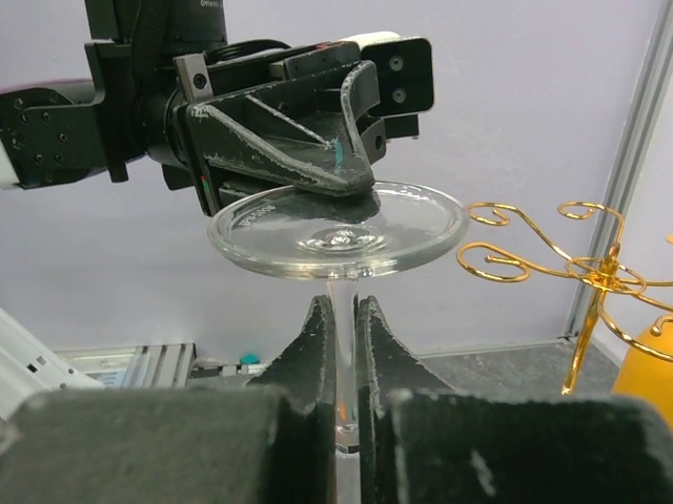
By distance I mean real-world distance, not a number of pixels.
The point at (665, 240) and the point at (593, 233) sit about 123 millimeters from each other.
The depth of the point at (311, 193) is 150 millimeters.
The direct distance between the point at (103, 54) and the point at (311, 193) works out to 180 millimeters.
Seen from the camera, the point at (103, 54) lies at a depth of 252 millimeters.
Measured point to point, the point at (424, 252) and the point at (460, 317) are 758 millimeters apart.
From the lens, the point at (593, 233) is about 796 millimeters away.
From where the picture was taken, the point at (663, 327) is about 391 millimeters away.
